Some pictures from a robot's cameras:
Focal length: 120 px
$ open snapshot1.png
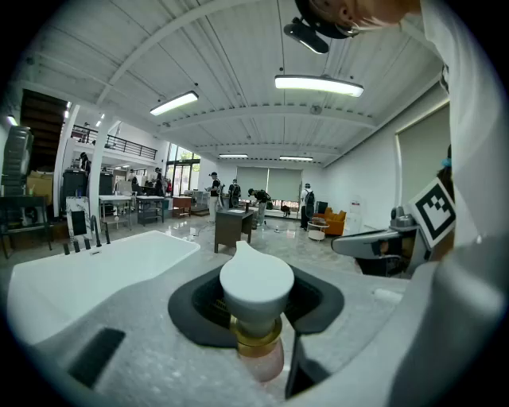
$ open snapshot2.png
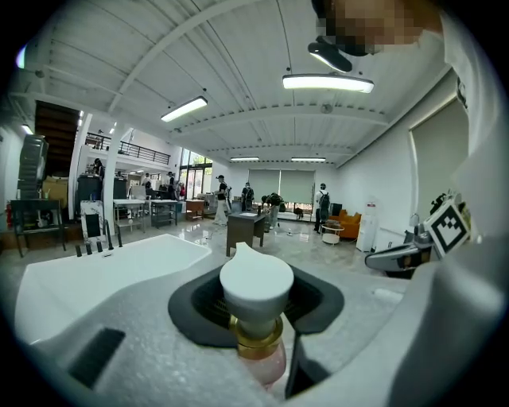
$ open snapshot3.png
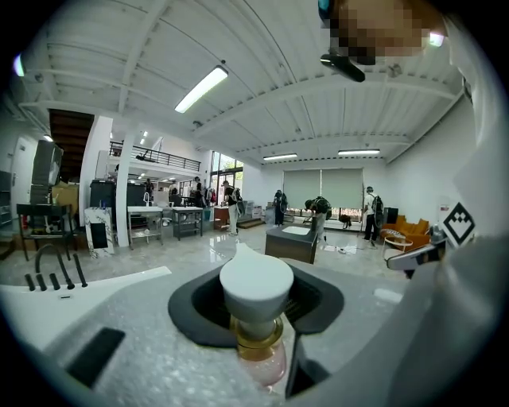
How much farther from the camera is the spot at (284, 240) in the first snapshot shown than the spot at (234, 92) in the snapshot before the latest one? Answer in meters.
1.30 metres

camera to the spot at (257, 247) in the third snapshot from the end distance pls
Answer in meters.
2.40 metres

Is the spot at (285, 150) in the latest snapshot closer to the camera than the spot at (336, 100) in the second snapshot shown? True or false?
False

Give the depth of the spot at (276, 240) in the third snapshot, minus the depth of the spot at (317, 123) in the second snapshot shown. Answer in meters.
-1.21 metres

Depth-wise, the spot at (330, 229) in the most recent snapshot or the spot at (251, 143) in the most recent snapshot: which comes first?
The spot at (251, 143) in the most recent snapshot

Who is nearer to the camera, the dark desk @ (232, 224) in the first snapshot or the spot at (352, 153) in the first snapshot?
The dark desk @ (232, 224) in the first snapshot

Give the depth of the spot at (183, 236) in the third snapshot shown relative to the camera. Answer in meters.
2.84 metres

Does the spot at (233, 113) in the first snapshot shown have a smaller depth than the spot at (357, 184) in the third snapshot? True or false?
True

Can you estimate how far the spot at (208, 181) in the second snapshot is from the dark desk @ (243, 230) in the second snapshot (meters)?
4.53 metres

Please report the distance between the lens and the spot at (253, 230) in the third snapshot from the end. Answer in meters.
3.60 metres

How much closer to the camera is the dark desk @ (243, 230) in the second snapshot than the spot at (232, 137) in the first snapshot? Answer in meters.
1.76 metres

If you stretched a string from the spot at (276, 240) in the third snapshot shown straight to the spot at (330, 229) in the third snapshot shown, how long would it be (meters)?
4.50 metres

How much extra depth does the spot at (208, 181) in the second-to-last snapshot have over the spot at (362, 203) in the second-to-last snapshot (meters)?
2.59 metres

